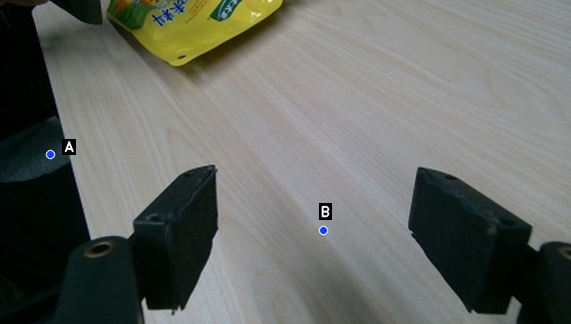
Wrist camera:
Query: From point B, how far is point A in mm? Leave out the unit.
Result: 1424
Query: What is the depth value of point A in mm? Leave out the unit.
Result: 1182
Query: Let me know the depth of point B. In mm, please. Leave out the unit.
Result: 145
